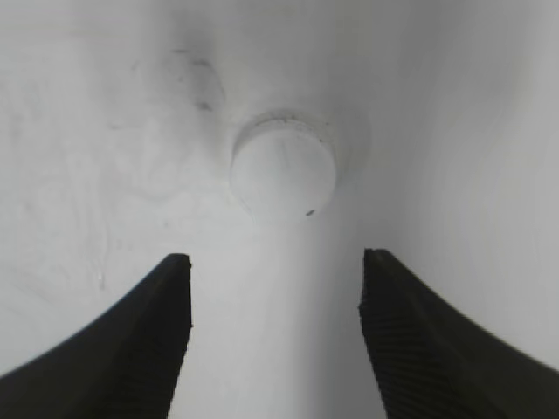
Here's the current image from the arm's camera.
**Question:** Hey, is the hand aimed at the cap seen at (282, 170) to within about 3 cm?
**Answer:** Yes

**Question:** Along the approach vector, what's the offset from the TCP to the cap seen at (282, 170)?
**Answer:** About 4.9 cm

